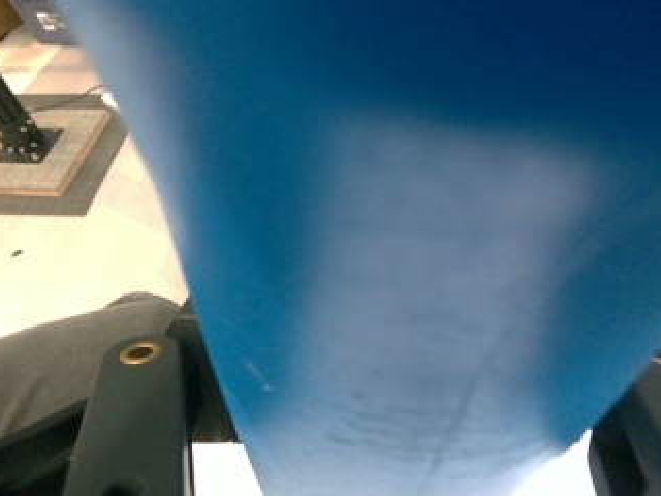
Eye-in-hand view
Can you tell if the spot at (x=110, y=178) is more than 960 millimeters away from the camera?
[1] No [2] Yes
2
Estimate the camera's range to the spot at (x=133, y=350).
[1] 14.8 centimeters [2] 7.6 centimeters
2
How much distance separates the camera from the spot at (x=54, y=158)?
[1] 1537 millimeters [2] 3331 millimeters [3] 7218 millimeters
1
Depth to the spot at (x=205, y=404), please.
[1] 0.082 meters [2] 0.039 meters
1
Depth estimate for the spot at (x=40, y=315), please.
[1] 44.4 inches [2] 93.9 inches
1
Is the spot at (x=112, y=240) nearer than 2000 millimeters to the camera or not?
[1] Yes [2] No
1
